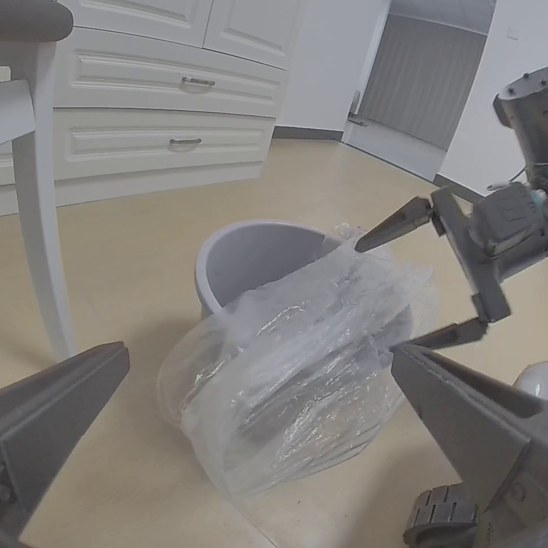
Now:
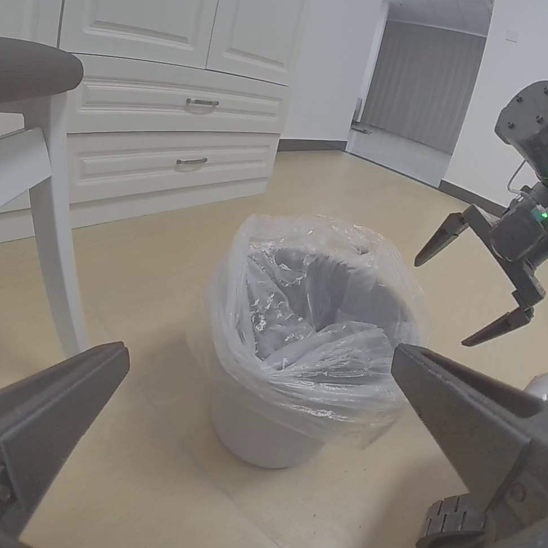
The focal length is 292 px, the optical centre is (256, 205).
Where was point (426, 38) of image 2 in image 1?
[427, 33]
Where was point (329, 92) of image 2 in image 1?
[327, 81]
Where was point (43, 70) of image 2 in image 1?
[32, 14]
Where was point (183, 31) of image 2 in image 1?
[181, 9]
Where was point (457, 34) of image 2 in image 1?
[458, 31]
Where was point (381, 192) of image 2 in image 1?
[375, 182]
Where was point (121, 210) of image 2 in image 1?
[112, 188]
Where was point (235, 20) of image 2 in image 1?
[235, 0]
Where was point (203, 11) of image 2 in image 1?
out of view
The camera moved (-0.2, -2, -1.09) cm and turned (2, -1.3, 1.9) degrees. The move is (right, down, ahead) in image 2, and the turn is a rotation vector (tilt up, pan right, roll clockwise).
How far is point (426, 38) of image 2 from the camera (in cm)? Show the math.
Match in image 1: (427, 33)
Lens distortion: too large to triangulate
Estimated depth ~ 526.0 cm
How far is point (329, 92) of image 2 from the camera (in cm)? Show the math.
Match in image 1: (327, 81)
Lens distortion: too large to triangulate
Estimated depth ~ 215.0 cm
